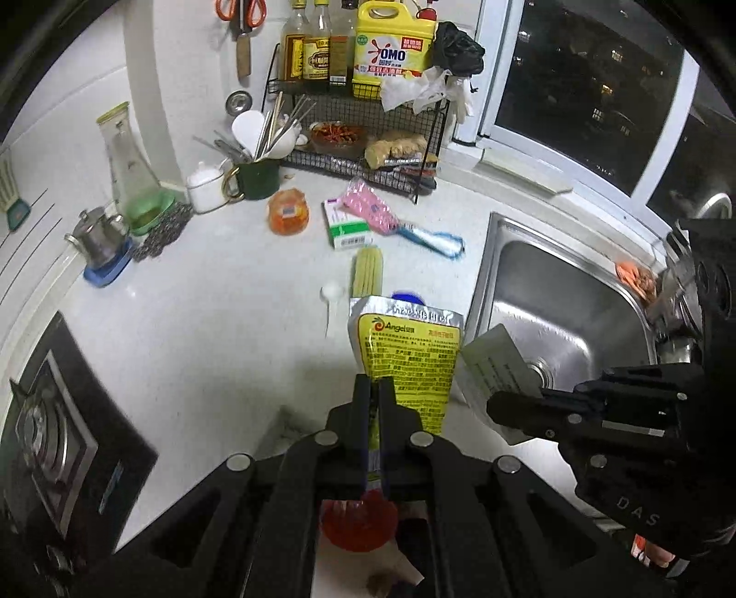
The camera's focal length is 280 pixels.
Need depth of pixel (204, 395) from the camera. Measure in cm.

26.0 cm.

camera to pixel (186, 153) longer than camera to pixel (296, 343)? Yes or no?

Yes.

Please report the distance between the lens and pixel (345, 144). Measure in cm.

48.4 cm.

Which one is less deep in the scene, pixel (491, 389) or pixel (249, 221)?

Pixel (491, 389).

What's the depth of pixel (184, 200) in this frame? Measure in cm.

42.2 cm.

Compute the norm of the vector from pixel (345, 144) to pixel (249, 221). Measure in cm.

24.2 cm.

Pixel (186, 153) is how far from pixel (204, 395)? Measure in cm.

44.1 cm.

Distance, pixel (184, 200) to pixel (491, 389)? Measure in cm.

56.9 cm.

